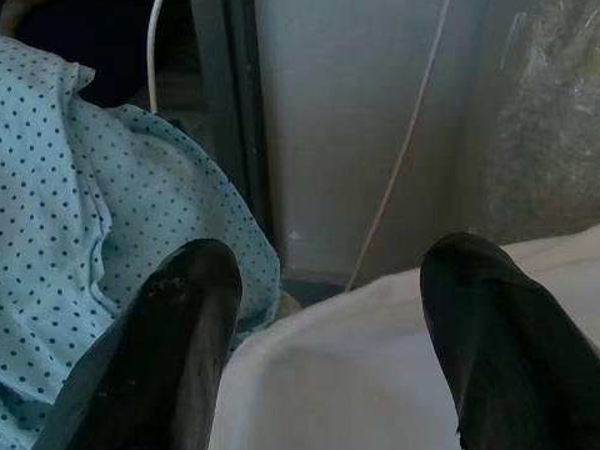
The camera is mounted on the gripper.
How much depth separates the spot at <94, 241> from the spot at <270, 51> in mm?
557 mm
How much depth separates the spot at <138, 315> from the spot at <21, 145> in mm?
141 mm
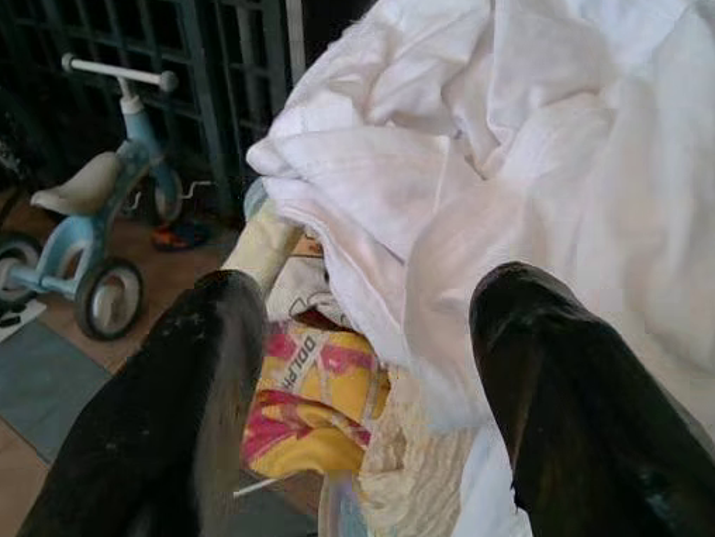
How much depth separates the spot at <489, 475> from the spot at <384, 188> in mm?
36 mm
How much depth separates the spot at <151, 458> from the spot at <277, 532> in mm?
812 mm
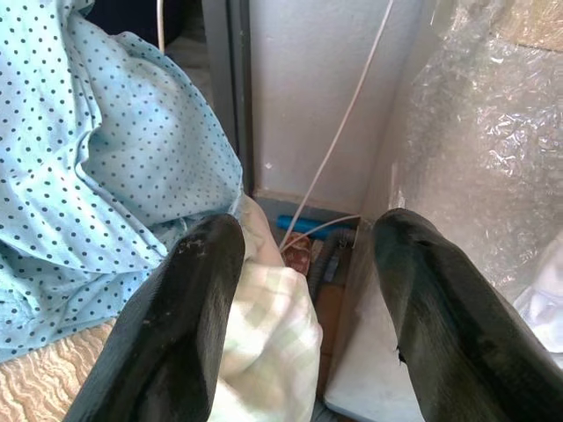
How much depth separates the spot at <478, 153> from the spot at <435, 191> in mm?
35 mm
